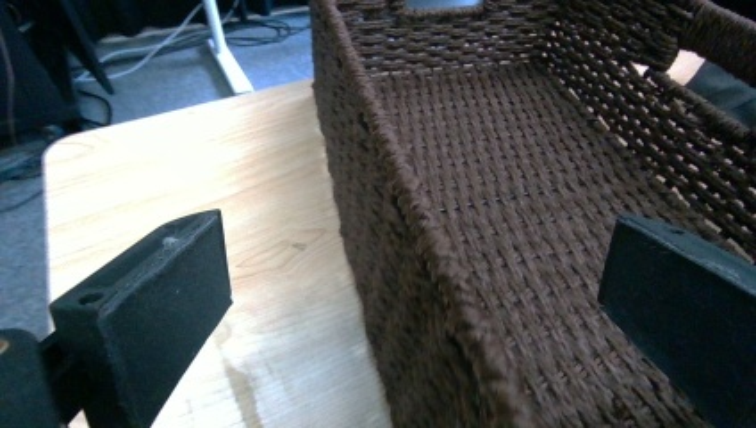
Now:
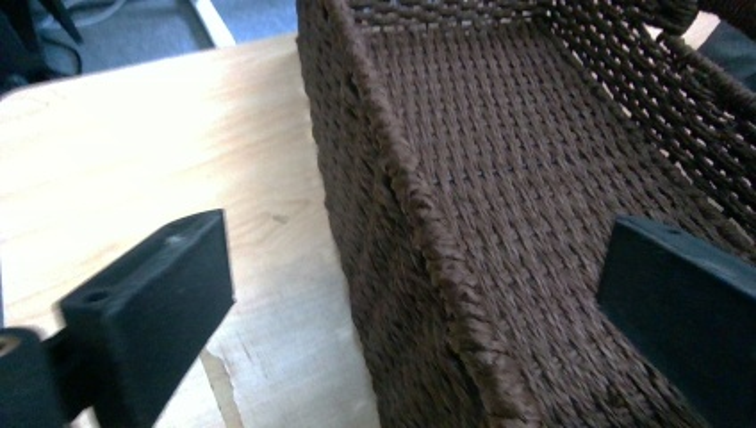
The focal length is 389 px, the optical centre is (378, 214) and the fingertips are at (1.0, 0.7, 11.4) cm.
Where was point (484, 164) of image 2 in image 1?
[487, 193]
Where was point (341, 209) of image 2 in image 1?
[355, 234]
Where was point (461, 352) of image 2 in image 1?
[456, 333]
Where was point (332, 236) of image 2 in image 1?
[347, 260]
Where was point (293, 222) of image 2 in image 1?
[310, 248]
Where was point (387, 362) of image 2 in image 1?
[399, 368]
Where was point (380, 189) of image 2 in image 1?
[388, 209]
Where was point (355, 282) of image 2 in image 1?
[369, 300]
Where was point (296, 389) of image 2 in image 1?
[315, 402]
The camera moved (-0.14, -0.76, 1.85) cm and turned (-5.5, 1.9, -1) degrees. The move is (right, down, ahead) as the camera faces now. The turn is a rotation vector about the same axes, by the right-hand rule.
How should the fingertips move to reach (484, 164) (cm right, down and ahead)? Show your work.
Match in image 1: (487, 193)
Lens distortion: small
Without the rotation = (487, 193) rotated by (5.5, -1.9, 1) degrees = (475, 157)
Shift in x = 475 − 484 = -9 px, too small to triangulate
Depth by eye ≈ 27.1 cm
Right of the camera = (x − centre x) × depth / focal length = (484 − 378) × 27.1 / 389 = 7.4 cm
Down from the camera = (y − centre y) × depth / focal length = (164 − 214) × 27.1 / 389 = -3.5 cm
Offset = (right, down, depth) − fingertips = (7.4, -3.5, 27.1) − (1.0, 0.7, 11.4) = (6.4, -4.2, 15.7) cm
Would the fingertips close on that exact spot? no
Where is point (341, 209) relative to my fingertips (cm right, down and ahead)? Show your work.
Match in image 1: (355, 234)
Lens distortion: small
Without the rotation = (355, 234) rotated by (5.5, -1.9, 1) degrees = (342, 196)
Shift in y = 196 − 209 = -13 px
Pixels from centre = 196 − 214 = -18 px
Depth = (focal length × move down − pixels from centre × move ahead) / shift = (389 × (-0.76) − (-18) × 1.85) / (-13) = (-295.64 − (-33.3)) / (-13) = -262.34 / (-13) = 20.2 cm
Right of the camera = (x − centre x) × depth / focal length = (341 − 378) × 20.2 / 389 = -1.9 cm
Down from the camera = (y − centre y) × depth / focal length = (209 − 214) × 20.2 / 389 = -0.3 cm
Offset = (right, down, depth) − fingertips = (-1.9, -0.3, 20.2) − (1.0, 0.7, 11.4) = (-2.9, -1.0, 8.8) cm
Would the fingertips close on that exact spot? no
